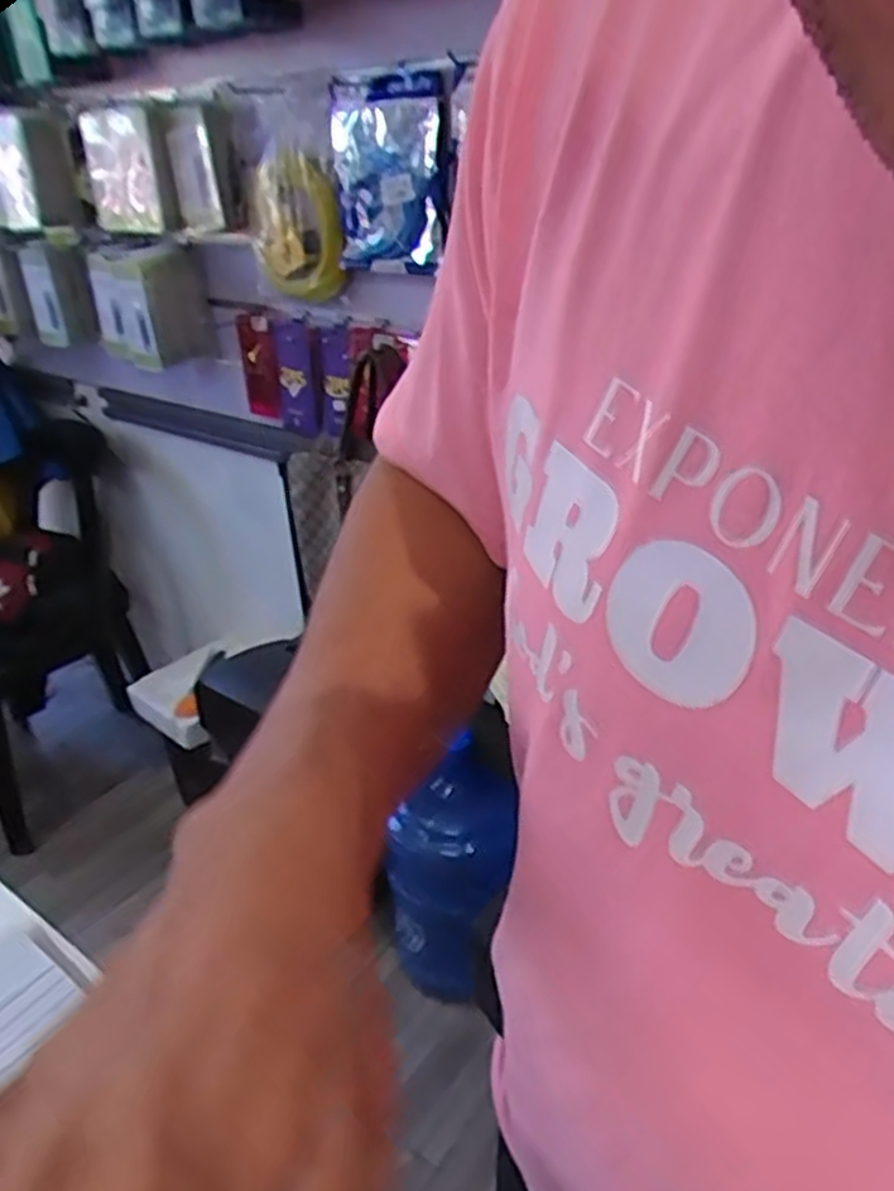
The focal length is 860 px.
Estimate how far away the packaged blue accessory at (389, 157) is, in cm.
111.9
